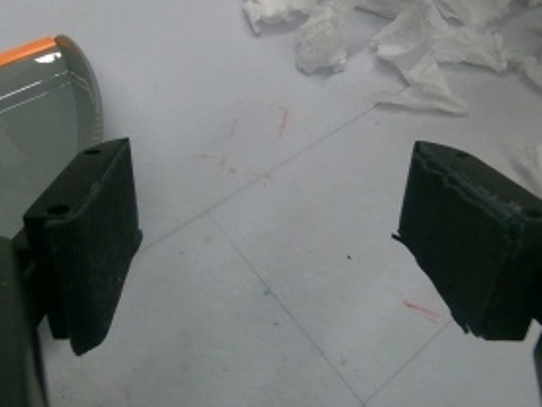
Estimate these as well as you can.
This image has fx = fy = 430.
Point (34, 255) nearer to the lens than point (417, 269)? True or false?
True
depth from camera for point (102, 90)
I'd estimate 20.7 centimeters.
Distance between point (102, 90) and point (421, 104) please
~15.9 centimeters
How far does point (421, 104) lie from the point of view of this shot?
Looks like 21.7 centimeters.
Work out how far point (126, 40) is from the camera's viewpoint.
It's about 22.8 centimeters away.
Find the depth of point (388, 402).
Roughly 14.4 centimeters from the viewpoint.
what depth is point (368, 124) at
Looks like 20.9 centimeters.
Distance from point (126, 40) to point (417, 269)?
18.8 centimeters
